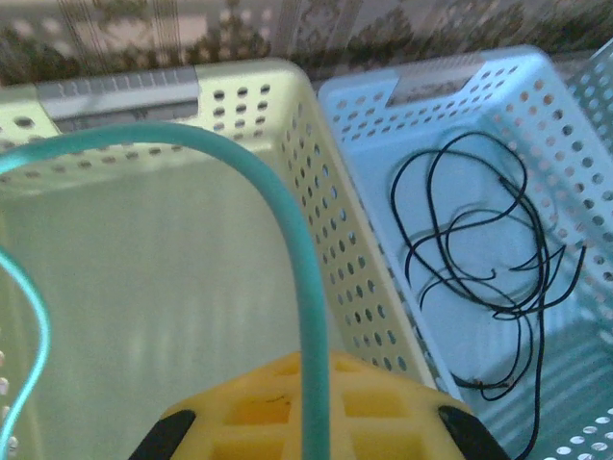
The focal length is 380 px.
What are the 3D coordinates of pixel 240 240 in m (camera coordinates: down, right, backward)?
(0.007, -0.047, -0.269)

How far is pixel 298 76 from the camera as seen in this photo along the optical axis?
22.9 centimetres

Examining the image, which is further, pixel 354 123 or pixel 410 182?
pixel 410 182

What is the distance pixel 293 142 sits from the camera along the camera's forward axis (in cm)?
25.8

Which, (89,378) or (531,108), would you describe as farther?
(531,108)

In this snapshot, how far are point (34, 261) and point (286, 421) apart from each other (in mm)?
238

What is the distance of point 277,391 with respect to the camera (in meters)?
0.071

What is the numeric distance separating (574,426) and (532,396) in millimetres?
32

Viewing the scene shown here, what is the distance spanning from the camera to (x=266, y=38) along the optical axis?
0.296 m

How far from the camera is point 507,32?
1.304 ft

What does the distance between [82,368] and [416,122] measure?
30.3 centimetres

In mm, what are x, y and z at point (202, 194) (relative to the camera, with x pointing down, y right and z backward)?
(-26, -76, -273)

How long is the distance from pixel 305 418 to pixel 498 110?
36.2 cm

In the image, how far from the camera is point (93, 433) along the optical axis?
21.2cm

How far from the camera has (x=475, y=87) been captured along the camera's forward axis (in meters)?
0.306

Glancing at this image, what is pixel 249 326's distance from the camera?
25.2 centimetres

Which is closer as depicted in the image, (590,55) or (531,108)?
(531,108)

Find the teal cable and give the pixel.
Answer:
(308, 307)
